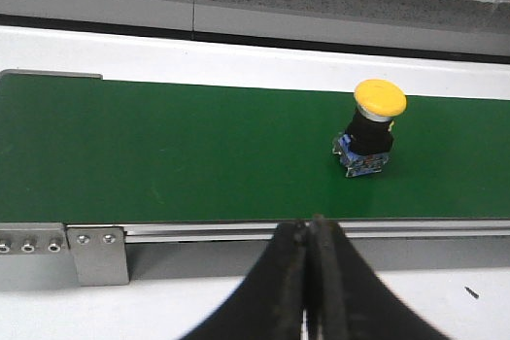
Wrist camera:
**In pixel coordinates with the origin at the top-left and y increasing downward, which has the smaller y value: the green conveyor belt near <95, 151> or the yellow button near <380, 97>?
A) the yellow button B) the green conveyor belt**
A)

**In the picture, is moving to the yellow button near <380, 97> from the centre a move towards or away from the left edge?
A) away from B) towards**
A)

**Is the green conveyor belt near <95, 151>'s center x pixel coordinate greater than the yellow button near <380, 97>'s?
A) no B) yes**
A)

**If the photo were rotated 360 degrees, which side would the green conveyor belt near <95, 151> end up on, right or left?
A) left B) right**
A)

**Cutting away the image from the top down, is the yellow button near <380, 97> gone before the green conveyor belt near <95, 151>?
A) yes B) no**
A)

